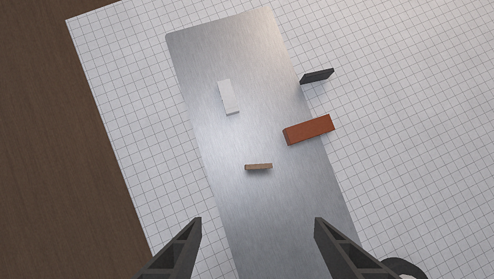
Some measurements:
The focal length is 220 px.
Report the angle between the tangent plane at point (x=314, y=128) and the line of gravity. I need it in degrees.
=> 90 deg.
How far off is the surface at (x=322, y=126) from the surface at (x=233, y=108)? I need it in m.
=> 0.153 metres.
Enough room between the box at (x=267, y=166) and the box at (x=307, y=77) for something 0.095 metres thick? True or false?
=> True.
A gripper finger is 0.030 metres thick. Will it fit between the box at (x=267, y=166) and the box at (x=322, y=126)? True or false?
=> True.
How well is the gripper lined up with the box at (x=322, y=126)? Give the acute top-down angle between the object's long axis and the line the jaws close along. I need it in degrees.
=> 19 deg.
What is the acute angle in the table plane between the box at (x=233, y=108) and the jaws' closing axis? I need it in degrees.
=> 73 deg.
